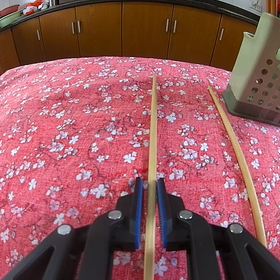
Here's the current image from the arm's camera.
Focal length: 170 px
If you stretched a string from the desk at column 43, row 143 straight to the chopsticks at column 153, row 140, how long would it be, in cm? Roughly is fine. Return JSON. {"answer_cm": 11}
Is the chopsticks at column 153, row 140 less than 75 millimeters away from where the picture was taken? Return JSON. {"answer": false}
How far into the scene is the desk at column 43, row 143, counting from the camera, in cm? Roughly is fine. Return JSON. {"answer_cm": 15}
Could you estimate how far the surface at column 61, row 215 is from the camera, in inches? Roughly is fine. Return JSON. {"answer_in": 4}
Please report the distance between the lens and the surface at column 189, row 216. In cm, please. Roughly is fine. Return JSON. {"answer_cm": 7}
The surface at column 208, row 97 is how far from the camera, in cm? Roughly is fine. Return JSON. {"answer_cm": 21}
